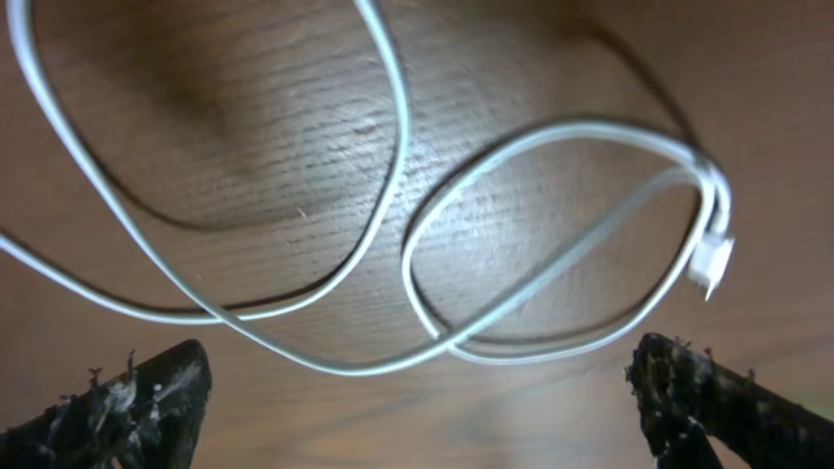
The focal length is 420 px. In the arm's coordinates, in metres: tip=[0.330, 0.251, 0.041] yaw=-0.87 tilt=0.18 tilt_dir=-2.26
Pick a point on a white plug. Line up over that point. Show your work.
White plug: at (713, 249)
Going straight down, the gripper lands at: (408, 244)
Offset right in the picture ≈ 0.107 m
Offset up in the picture ≈ -0.005 m
Picture right, in the arm's axes = (cos(yaw), sin(yaw)) = (cos(-0.87), sin(-0.87)) = (0.645, -0.764)
Picture up, in the arm's axes = (-sin(yaw), cos(yaw)) = (0.764, 0.645)
Move = offset right × picture right + offset up × picture up = 0.107 × (0.645, -0.764) + (-0.005) × (0.764, 0.645) = (0.065, -0.085) m
Goal = tip + move = (0.330, 0.251) + (0.065, -0.085) = (0.395, 0.166) m
Distance to move = √(0.065² + (-0.085)²) = 0.107 m
Lined up before moving (within 0.02 m)? 0.107 ≥ 0.02, so no
